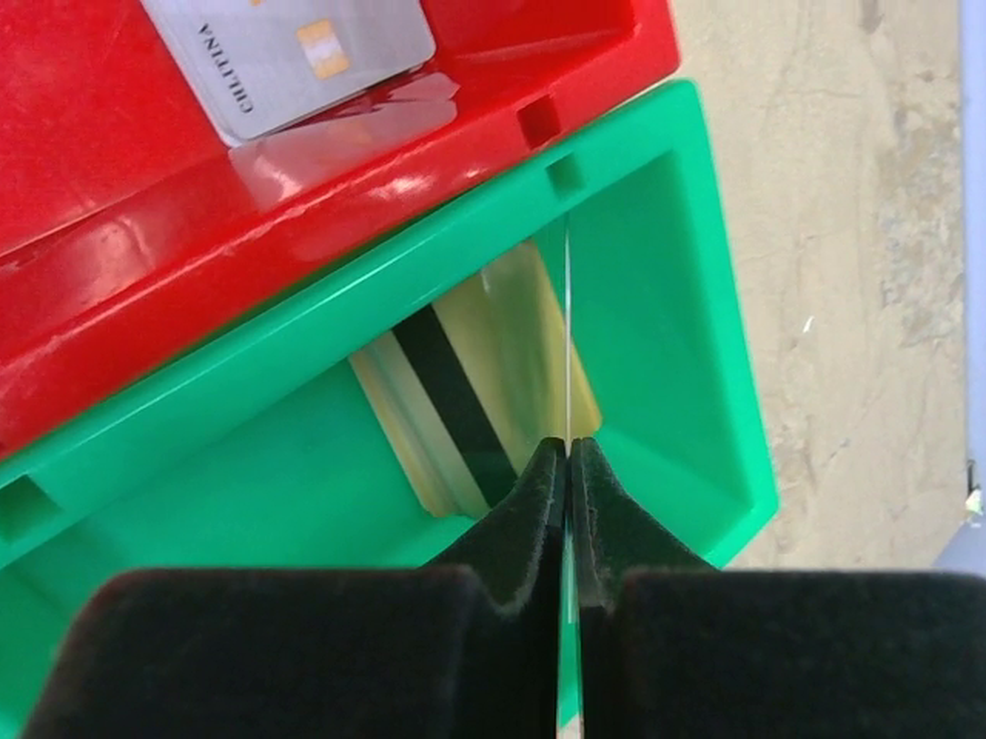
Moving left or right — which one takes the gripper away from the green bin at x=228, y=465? right
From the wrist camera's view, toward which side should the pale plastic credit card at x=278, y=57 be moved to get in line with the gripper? right
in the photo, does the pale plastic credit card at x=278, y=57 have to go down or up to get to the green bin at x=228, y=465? down
